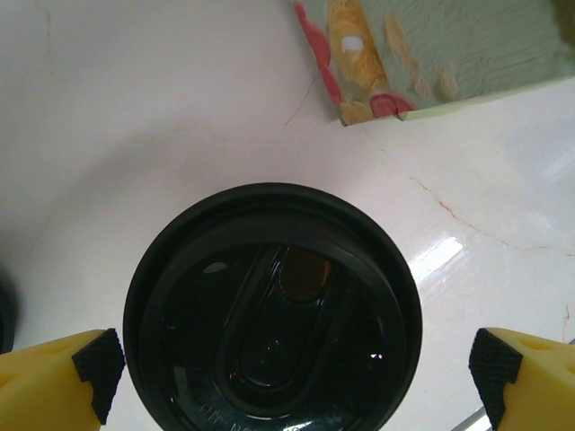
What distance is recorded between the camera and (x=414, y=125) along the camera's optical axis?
211 mm

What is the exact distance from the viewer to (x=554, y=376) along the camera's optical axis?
6.5 cm

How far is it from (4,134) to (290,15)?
0.590 feet

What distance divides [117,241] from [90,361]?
140 millimetres

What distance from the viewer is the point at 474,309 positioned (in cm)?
21.9

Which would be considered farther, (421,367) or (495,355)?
(421,367)

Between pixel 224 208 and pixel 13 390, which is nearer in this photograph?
pixel 13 390

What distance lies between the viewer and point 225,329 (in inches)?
4.02

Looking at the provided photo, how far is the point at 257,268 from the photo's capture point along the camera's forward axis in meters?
0.099

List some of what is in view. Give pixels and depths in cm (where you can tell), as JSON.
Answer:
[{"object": "tabletop", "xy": [136, 108], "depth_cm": 20.5}, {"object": "takeout coffee", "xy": [271, 310]}]

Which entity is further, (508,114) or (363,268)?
(508,114)

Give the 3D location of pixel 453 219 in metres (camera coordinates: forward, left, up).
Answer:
(0.215, -0.101, -0.003)

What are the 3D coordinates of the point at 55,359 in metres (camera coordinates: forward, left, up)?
(0.074, 0.049, -0.031)

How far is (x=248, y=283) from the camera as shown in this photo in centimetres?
10.0

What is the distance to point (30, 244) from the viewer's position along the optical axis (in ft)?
0.678

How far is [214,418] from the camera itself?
10.5cm

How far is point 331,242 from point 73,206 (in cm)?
17.8

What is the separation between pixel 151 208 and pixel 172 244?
0.113 metres
